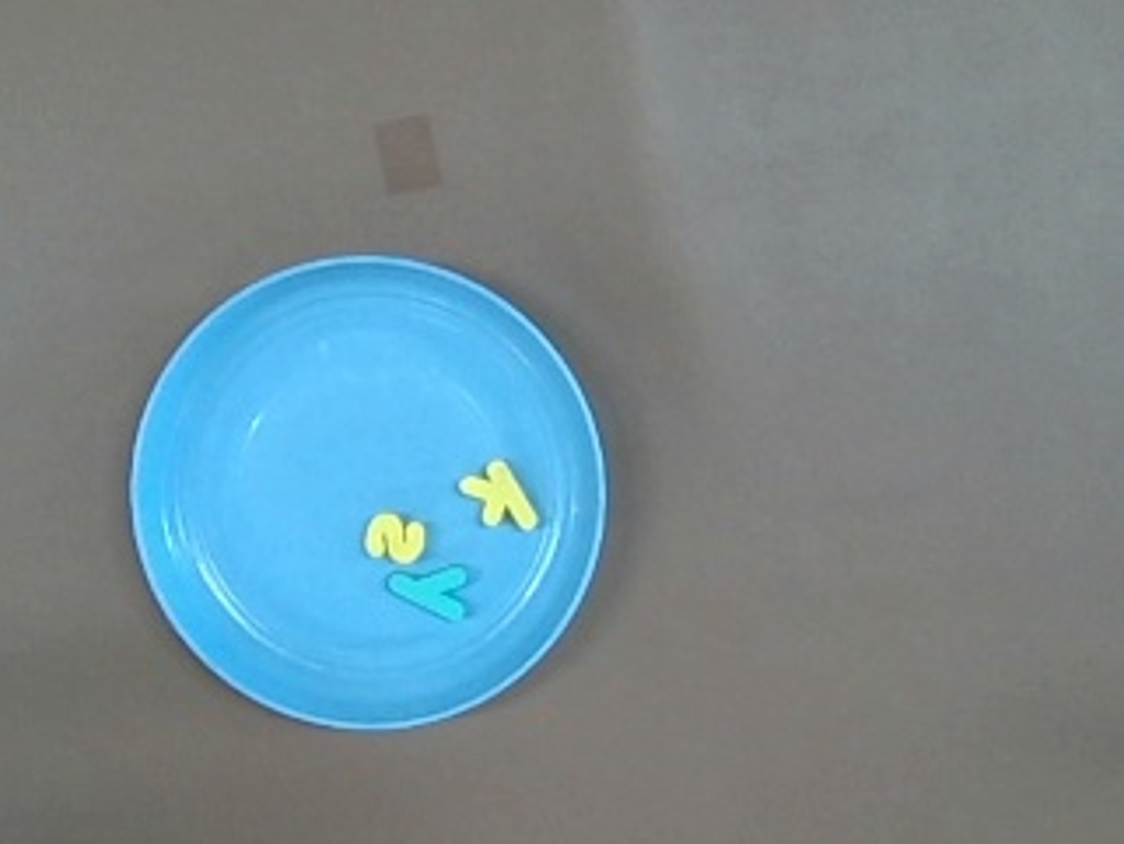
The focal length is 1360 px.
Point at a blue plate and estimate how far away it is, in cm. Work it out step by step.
Location: (351, 386)
Edge pixels: (134, 492), (604, 492)
Apparent size = 604 - 134 = 470 px
Real size ~ 19.6 cm
Depth = focal length * real size / apparent size = 1360 * 19.6 / 470 = 56.7 cm
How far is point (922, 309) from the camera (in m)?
0.574
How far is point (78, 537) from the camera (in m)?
0.592
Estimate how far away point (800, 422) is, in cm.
58.0
